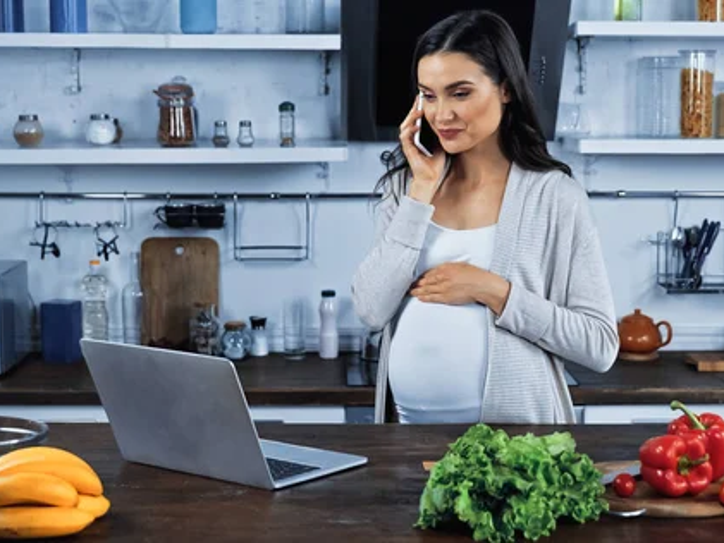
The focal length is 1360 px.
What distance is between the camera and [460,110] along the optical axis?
2.62 metres

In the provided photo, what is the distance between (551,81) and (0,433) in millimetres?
2515

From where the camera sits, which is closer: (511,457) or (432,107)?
(511,457)

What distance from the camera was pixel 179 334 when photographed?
170 inches

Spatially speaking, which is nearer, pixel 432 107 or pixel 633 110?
pixel 432 107

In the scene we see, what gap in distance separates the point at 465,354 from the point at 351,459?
0.47 meters

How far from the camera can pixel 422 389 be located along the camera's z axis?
2637 mm

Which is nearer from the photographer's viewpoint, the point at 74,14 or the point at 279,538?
the point at 279,538

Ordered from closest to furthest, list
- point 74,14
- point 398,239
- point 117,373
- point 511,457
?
point 511,457 < point 117,373 < point 398,239 < point 74,14

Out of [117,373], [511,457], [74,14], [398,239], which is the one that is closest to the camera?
[511,457]

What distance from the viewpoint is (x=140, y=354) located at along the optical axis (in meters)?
2.09

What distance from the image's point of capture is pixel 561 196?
2.64 meters

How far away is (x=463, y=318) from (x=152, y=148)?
5.48 feet

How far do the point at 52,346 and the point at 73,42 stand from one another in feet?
3.04

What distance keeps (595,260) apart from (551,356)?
0.21 meters

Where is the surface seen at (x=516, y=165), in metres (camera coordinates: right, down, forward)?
(0.31, -0.21, 2.70)

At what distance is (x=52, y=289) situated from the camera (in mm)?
4378

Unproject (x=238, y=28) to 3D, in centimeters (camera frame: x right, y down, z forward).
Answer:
(-39, -77, 429)

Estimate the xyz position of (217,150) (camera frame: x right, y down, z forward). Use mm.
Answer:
(-424, -356, 3997)

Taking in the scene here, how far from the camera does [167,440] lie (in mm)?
2155

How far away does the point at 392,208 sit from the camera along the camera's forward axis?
8.89 feet

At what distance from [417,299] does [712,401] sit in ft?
4.82

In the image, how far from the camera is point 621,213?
4.38 metres
